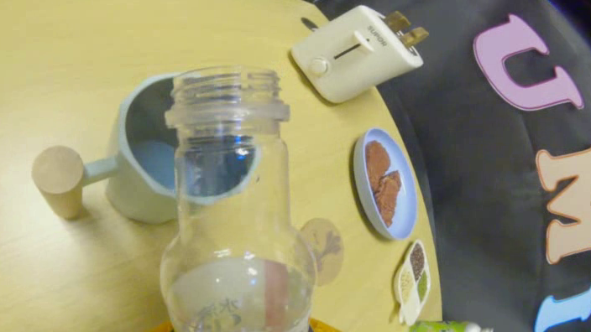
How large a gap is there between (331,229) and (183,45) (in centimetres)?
32.6

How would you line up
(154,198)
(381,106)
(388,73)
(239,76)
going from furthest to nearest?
(381,106) > (388,73) > (154,198) > (239,76)

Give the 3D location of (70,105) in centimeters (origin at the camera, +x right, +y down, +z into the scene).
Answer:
(-19.5, -7.7, 18.2)

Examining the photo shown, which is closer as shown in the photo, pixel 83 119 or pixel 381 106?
pixel 83 119

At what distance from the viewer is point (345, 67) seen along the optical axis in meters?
0.364

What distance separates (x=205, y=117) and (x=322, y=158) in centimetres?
29.9

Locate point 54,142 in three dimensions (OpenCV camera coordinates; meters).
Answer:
(-0.193, -0.035, 0.162)

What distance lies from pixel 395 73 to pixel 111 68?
0.341m

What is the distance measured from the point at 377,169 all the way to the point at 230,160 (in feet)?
1.257

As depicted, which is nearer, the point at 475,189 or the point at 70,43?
the point at 70,43

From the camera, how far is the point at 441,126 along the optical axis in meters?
0.703

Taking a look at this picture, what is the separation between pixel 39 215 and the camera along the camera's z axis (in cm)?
13.4

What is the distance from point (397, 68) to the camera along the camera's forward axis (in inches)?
13.07

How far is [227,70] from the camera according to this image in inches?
3.31

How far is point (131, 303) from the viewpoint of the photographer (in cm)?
15.3

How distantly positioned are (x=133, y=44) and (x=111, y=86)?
0.266 ft

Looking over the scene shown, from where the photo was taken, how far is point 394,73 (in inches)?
13.45

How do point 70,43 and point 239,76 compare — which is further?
point 70,43

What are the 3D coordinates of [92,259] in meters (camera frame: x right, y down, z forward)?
(-0.147, 0.073, 0.149)

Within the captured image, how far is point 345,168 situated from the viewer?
0.398m

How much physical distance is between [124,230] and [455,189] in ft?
2.620

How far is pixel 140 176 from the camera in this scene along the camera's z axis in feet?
0.357

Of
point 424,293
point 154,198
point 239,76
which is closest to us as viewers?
point 239,76
